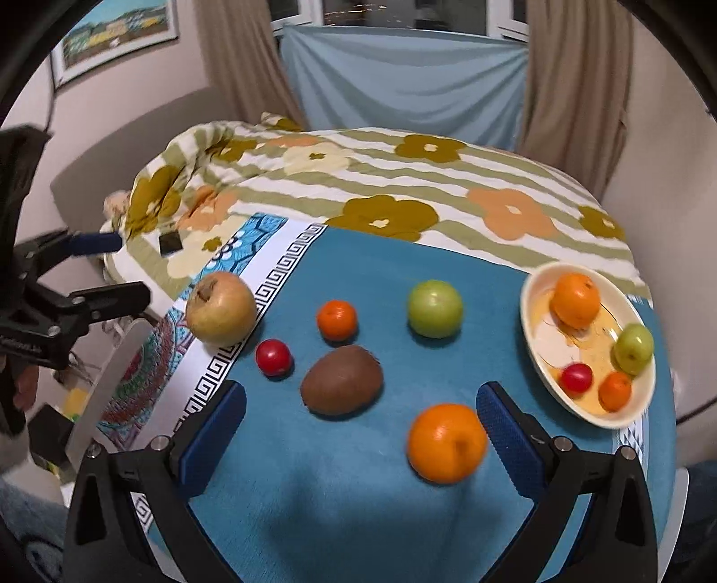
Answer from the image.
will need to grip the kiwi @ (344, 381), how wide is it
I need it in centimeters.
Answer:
6.4cm
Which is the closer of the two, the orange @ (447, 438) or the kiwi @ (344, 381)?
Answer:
the orange
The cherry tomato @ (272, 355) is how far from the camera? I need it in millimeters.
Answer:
220mm
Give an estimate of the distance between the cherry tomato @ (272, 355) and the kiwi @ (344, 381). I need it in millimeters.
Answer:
69mm
